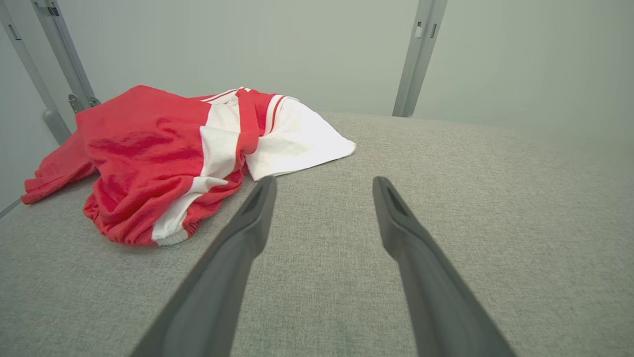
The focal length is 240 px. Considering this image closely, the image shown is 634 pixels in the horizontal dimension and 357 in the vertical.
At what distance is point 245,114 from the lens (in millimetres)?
277

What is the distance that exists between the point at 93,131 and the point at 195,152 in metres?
0.081

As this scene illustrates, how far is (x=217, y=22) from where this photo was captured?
55.6 centimetres

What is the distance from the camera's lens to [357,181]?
260mm

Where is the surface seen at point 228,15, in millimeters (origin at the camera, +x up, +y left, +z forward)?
(360, 203, 549)

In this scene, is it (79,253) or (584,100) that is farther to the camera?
(584,100)

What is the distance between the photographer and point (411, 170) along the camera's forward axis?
27.8 centimetres

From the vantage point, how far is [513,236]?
211 millimetres

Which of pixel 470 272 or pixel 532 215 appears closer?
pixel 470 272

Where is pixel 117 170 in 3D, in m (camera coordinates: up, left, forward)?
(0.001, 0.155, 0.183)

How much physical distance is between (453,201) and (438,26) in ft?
1.751

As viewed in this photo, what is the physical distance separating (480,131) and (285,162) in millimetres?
317

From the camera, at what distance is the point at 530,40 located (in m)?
0.592

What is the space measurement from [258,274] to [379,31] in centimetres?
61.0

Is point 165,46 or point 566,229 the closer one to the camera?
point 566,229

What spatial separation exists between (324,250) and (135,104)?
0.220 meters

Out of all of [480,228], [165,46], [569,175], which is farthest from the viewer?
[165,46]

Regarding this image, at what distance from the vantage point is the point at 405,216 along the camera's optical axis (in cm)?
8.5

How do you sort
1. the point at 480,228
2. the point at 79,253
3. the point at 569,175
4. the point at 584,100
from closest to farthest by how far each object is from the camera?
the point at 79,253 < the point at 480,228 < the point at 569,175 < the point at 584,100

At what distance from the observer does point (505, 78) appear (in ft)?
2.129

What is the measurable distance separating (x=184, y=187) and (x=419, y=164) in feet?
0.809

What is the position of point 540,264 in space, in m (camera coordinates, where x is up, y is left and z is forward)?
(-0.077, -0.185, 0.192)

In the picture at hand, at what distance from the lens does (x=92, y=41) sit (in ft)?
1.859
